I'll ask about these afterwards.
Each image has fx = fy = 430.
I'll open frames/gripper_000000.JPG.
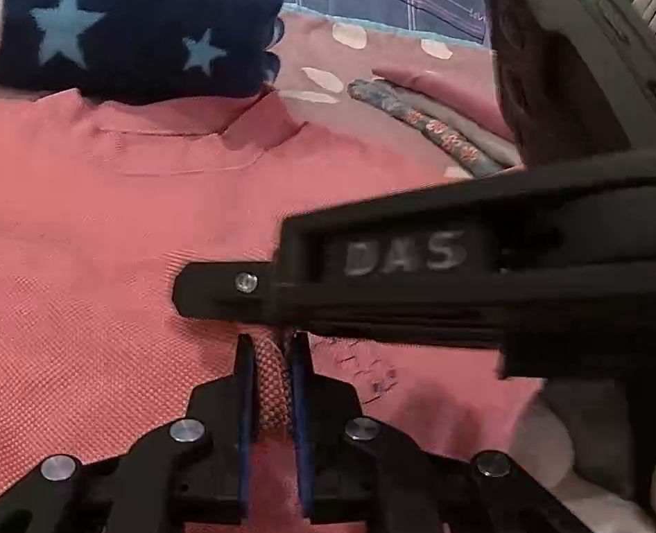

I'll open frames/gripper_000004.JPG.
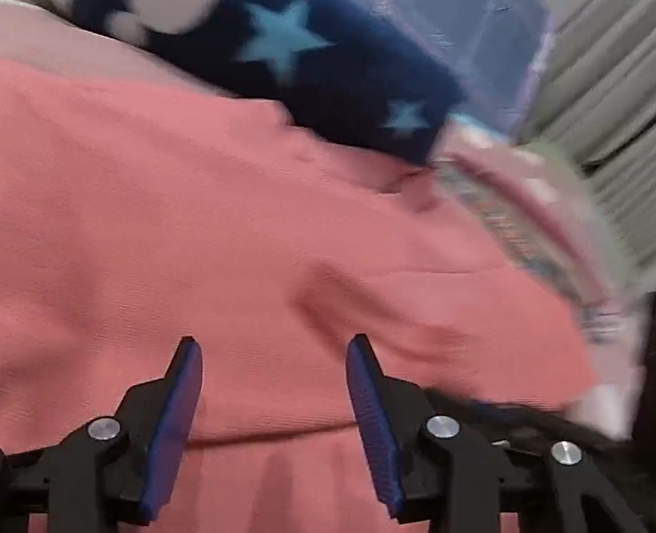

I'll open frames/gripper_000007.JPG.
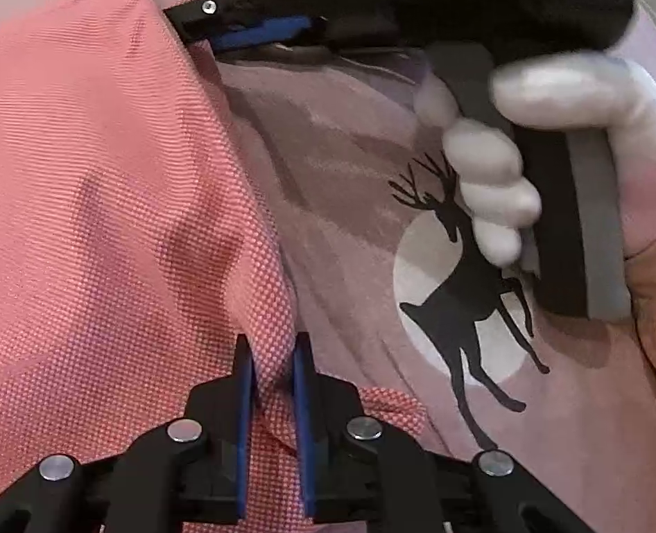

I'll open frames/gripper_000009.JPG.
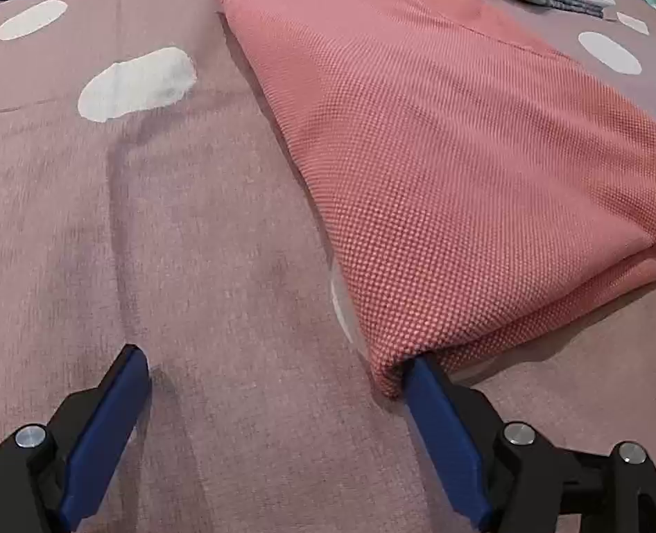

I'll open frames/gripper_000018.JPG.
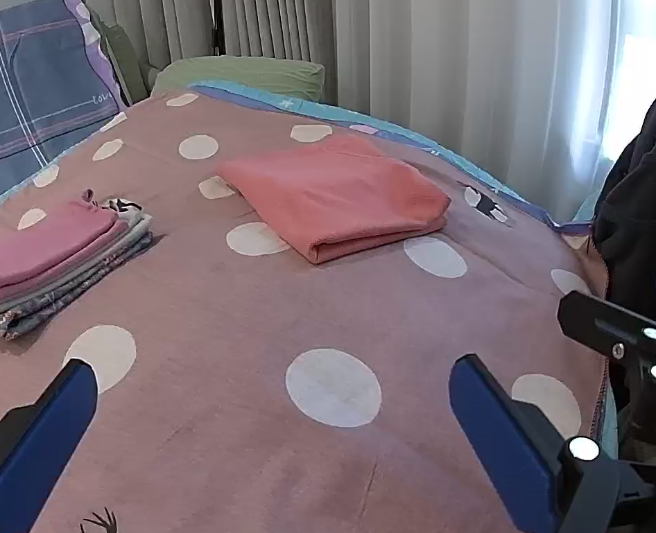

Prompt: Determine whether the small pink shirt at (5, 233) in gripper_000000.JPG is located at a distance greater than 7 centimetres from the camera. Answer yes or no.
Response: yes

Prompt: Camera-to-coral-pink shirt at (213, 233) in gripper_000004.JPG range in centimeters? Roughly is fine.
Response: The camera is 17 centimetres from the coral-pink shirt at (213, 233) in gripper_000004.JPG.

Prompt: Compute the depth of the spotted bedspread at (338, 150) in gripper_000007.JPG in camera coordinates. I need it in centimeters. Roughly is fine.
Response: 16 centimetres, roughly.

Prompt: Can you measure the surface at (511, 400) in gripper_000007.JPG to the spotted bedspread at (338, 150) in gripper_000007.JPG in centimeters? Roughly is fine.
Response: About 11 centimetres apart.

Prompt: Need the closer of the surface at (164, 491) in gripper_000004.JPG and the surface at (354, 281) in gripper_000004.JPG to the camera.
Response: the surface at (164, 491) in gripper_000004.JPG

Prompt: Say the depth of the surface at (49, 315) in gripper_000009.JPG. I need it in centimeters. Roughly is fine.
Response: I'd estimate 12 centimetres.

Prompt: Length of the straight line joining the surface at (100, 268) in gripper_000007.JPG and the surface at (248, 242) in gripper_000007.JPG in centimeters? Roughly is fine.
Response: About 4 centimetres, straight-line.

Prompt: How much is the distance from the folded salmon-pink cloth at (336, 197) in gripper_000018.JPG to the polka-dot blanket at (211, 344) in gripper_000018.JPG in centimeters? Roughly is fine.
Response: Somewhere around 21 centimetres.

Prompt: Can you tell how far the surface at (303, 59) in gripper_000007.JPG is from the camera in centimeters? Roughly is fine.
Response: About 18 centimetres from the camera.

